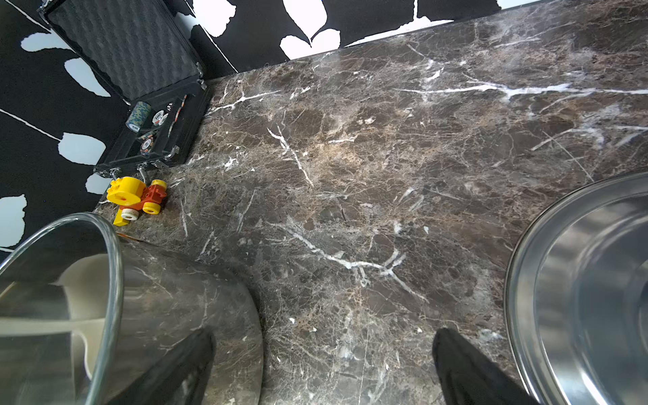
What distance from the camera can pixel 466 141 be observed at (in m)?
0.274

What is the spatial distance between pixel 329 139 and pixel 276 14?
29.3 centimetres

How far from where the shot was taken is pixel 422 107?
0.317 metres

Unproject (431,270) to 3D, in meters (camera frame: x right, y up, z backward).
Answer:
(0.114, -0.060, -0.234)

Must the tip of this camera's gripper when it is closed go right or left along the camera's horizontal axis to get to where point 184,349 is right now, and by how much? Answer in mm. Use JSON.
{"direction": "left", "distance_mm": 48}

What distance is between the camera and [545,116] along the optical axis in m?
0.252

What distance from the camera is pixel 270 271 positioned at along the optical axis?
0.998 ft

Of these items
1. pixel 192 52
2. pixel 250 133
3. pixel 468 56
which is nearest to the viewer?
pixel 468 56

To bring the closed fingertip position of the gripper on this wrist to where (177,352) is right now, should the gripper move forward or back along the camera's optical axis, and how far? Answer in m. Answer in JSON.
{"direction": "back", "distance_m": 0.018}

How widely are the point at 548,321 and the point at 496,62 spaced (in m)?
0.294

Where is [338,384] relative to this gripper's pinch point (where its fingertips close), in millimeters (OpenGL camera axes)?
(17, -113, -130)

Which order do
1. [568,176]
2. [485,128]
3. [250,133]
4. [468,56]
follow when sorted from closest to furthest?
[568,176] < [485,128] < [468,56] < [250,133]

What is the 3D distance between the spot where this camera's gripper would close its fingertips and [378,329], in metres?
0.162

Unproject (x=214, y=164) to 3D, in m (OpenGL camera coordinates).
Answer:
(-0.208, 0.080, -0.444)

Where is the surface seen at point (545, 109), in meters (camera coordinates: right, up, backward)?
(0.253, 0.103, -0.255)

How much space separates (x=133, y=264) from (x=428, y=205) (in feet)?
0.923

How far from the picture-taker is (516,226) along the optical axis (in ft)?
0.728

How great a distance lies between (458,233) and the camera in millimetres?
239

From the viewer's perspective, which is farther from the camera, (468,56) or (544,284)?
(468,56)

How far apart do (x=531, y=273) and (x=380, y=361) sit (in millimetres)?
155

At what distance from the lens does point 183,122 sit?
0.493 m

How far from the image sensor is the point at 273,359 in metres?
0.258

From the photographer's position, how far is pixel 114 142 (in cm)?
60.5

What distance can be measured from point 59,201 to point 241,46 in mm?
550

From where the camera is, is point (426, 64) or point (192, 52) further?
point (192, 52)

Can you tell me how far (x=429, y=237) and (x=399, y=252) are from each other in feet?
0.114

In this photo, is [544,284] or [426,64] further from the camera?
[426,64]
